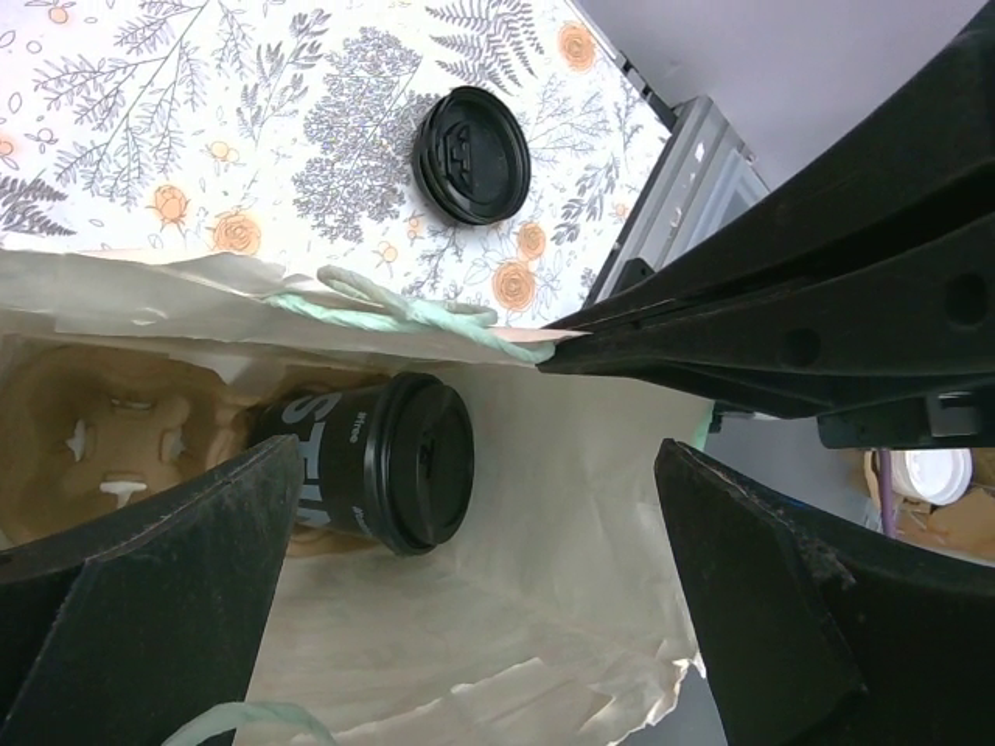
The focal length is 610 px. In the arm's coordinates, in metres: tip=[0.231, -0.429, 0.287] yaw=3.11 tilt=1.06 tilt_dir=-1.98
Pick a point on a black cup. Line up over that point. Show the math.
Black cup: pixel (384, 449)
Where the gripper would land: (245, 432)
Gap right in the picture ≈ 0.028 m
Gap up in the picture ≈ -0.005 m
Picture right, in the arm's axes = (cos(yaw), sin(yaw)) = (cos(3.11), sin(3.11)) = (-1.000, 0.032)
Picture up, in the arm's axes = (-sin(yaw), cos(yaw)) = (-0.032, -1.000)
Move = gap right × picture right + gap up × picture up = 0.028 × (-1.000, 0.032) + (-0.005) × (-0.032, -1.000) = (-0.028, 0.006) m
Target = tip + move = (0.231, -0.429) + (-0.028, 0.006) = (0.203, -0.423) m
Distance to move = √((-0.028)² + 0.006²) = 0.029 m
Lined up to begin with (within 0.02 m)? 0.029 ≥ 0.02, so no
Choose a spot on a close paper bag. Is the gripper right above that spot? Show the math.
Close paper bag: pixel (540, 628)
Where the gripper would land: (245, 432)
Gap right in the picture ≈ 0.073 m
Gap up in the picture ≈ -0.075 m
Picture right, in the arm's axes = (cos(yaw), sin(yaw)) = (cos(3.11), sin(3.11)) = (-1.000, 0.032)
Picture up, in the arm's axes = (-sin(yaw), cos(yaw)) = (-0.032, -1.000)
Move = gap right × picture right + gap up × picture up = 0.073 × (-1.000, 0.032) + (-0.075) × (-0.032, -1.000) = (-0.071, 0.077) m
Target = tip + move = (0.231, -0.429) + (-0.071, 0.077) = (0.160, -0.352) m
Distance to move = √((-0.071)² + 0.077²) = 0.105 m
Lined up (within 0.02 m)? 0.105 ≥ 0.02, so no
